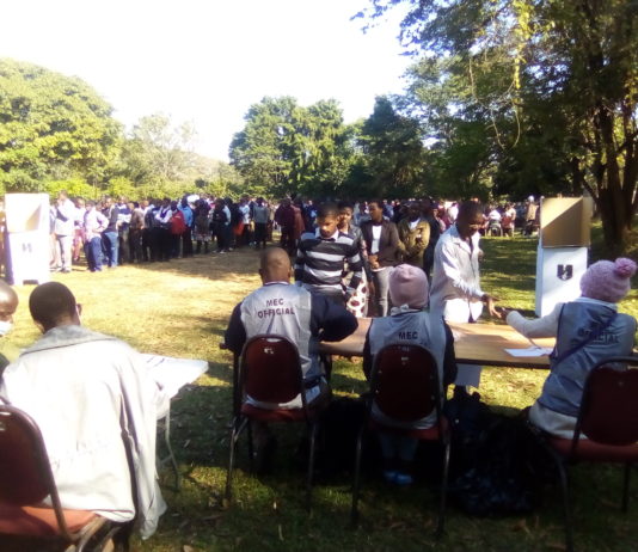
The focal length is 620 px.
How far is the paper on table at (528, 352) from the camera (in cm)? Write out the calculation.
Edges: (504, 350), (552, 350)
True span ≈ 31.1 cm
Apparent span = 552 - 504 = 48 px
Depth = focal length · true span / apparent span = 620 · 31.1 / 48 = 401.7 cm
